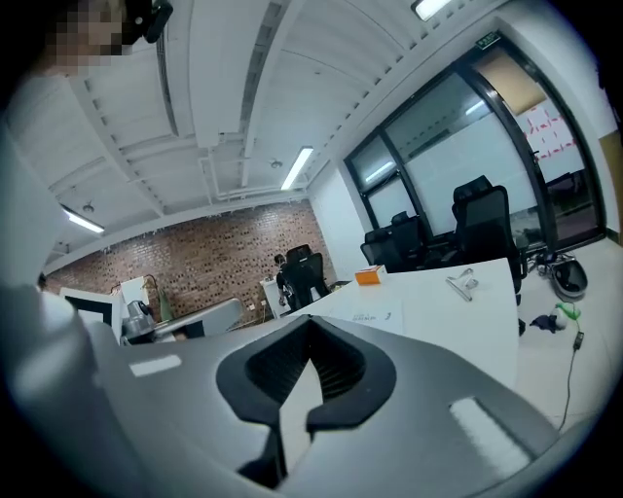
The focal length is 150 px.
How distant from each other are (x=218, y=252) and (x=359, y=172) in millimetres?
3202

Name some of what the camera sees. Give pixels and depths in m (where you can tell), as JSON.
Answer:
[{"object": "closed book", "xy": [375, 316], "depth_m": 0.423}, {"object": "orange box", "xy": [368, 276], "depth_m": 0.739}, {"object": "desk", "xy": [468, 316]}, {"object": "clip", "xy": [461, 283]}]

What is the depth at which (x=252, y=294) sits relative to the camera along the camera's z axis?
2.725 meters

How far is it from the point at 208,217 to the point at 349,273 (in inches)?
129.80

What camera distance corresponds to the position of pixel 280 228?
3.312 metres

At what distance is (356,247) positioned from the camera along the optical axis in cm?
285.1

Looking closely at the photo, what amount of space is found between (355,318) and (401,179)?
7.689ft

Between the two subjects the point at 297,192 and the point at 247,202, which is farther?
the point at 297,192

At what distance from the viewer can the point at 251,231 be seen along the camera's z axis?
2.995 m

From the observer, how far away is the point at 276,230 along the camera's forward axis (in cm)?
326.3

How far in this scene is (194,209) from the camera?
2466mm

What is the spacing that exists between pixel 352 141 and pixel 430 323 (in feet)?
9.447

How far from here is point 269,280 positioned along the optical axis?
2904 millimetres

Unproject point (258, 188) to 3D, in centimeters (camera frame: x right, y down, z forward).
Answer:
(-107.9, -109.9, 277.7)

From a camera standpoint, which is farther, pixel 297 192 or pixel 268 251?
pixel 297 192

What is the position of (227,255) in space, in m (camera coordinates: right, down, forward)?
(-1.675, 0.257, 2.671)

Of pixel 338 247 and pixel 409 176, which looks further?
pixel 338 247

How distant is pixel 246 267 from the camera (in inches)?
109.73
